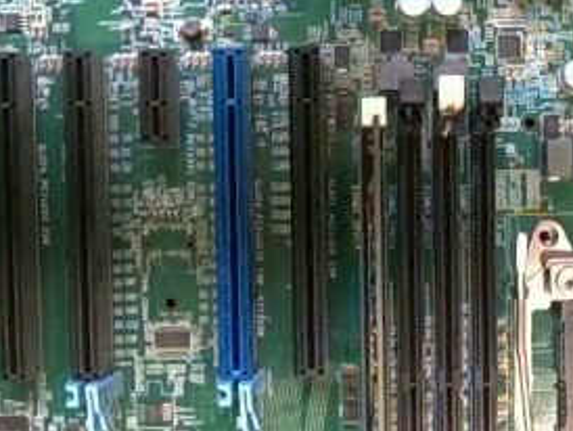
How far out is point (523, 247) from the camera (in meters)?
0.23

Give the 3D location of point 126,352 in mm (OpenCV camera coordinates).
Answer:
(-45, 39, 238)

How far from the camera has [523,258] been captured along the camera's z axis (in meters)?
0.23

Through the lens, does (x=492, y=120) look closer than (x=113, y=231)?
Yes

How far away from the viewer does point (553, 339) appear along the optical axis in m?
0.23

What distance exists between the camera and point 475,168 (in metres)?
0.23

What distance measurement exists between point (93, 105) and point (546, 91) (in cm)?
12.6

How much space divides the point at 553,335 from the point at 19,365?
0.15 metres

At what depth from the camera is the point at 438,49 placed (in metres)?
0.23

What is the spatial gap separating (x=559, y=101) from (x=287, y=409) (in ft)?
0.38

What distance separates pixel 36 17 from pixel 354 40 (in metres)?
0.09

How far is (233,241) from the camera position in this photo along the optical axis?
0.23m

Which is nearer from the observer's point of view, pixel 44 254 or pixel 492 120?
pixel 492 120

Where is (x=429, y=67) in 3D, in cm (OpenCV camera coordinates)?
(4.1, -4.2, 23.2)

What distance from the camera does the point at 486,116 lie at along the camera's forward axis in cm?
21.7

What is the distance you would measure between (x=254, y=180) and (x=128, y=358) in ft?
0.20

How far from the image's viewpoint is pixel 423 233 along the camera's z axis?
0.23 meters

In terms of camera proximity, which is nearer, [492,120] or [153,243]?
[492,120]

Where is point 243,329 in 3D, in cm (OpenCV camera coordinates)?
(-1.1, 3.1, 22.6)

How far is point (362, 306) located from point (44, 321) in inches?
3.55

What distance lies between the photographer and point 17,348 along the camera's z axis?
22.9 cm
